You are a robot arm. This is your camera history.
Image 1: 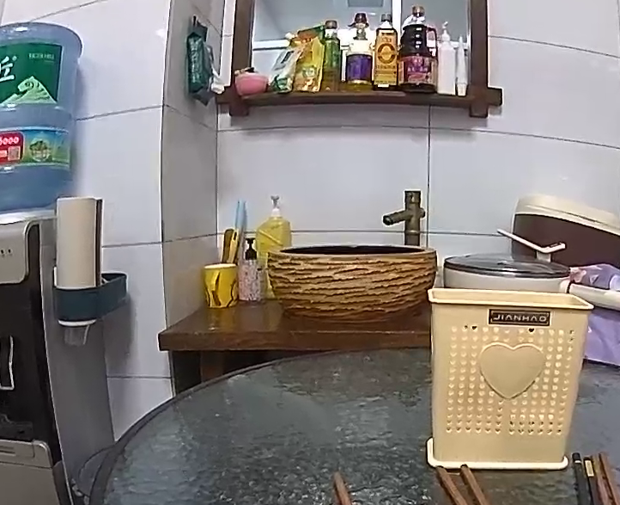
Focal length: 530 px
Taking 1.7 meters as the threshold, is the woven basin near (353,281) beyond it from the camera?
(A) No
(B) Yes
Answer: A
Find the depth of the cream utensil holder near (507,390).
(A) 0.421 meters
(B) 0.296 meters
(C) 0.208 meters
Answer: A
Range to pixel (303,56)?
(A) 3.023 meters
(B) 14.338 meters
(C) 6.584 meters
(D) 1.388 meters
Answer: D
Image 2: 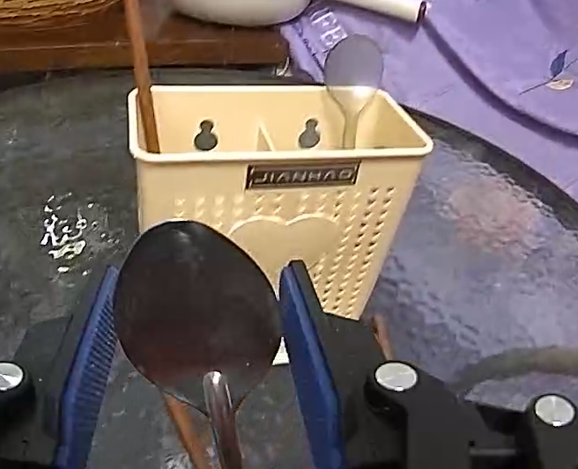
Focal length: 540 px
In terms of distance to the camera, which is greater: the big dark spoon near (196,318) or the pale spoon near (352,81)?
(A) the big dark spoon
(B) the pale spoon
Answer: B
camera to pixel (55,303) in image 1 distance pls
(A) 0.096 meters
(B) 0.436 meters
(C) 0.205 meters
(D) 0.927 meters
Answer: D
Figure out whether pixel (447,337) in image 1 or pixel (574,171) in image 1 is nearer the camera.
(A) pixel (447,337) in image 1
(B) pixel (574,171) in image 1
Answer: A
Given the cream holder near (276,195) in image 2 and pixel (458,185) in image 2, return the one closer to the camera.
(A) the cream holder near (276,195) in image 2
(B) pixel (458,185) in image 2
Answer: A
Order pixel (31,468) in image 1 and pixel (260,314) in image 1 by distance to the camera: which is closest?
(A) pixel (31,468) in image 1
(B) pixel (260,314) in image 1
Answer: A
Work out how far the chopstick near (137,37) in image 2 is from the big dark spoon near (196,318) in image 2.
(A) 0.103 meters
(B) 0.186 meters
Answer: B
